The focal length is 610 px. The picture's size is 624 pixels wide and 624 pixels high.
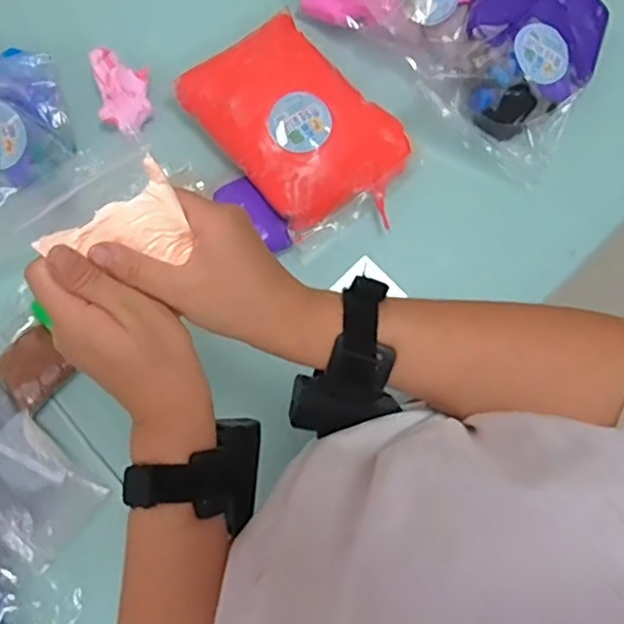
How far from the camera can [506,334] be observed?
0.36 meters

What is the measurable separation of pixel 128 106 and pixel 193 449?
0.48m

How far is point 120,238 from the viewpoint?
0.35m

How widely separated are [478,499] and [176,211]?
0.22 m

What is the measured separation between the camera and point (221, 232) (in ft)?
1.17

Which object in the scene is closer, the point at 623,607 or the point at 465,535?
the point at 623,607

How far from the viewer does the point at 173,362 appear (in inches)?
13.91

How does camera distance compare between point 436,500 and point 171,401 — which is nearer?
point 436,500

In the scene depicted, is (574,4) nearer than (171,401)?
No

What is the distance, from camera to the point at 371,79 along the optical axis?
2.467 feet

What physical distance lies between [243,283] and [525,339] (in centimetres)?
16.5

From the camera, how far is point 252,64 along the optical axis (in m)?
0.67

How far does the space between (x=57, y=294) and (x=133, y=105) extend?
0.43 m

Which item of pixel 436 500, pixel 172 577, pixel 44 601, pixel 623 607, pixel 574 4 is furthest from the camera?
pixel 574 4

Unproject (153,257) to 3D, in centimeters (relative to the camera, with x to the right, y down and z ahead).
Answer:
(-9.4, -3.3, 35.8)

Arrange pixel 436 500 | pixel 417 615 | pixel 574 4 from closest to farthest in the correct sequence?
pixel 417 615
pixel 436 500
pixel 574 4

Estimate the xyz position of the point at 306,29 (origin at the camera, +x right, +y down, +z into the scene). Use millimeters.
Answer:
(-7, -353, 739)

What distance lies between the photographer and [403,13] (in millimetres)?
684

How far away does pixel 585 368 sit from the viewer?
0.35 metres

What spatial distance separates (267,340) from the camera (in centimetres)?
36.5

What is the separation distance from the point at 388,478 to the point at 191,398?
0.12m

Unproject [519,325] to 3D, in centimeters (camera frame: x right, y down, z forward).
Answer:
(12.0, 0.7, 36.6)

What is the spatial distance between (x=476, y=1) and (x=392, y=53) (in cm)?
10.8
